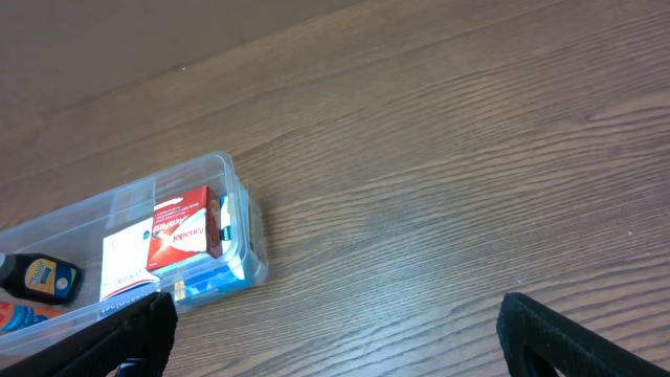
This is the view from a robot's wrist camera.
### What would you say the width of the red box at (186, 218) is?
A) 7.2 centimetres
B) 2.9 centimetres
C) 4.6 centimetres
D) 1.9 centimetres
A

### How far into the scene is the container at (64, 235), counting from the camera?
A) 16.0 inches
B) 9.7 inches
A

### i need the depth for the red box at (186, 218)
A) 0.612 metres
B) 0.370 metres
B

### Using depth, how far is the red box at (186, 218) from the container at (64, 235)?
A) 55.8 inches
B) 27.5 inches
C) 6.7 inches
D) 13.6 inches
C

